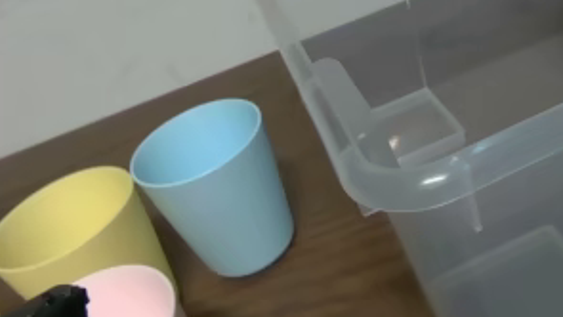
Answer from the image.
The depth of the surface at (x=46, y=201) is 15 inches.
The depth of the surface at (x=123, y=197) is 14 inches.
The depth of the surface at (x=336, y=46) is 17 inches.
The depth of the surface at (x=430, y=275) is 9 inches.
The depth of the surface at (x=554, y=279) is 9 inches.
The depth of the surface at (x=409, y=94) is 18 inches.
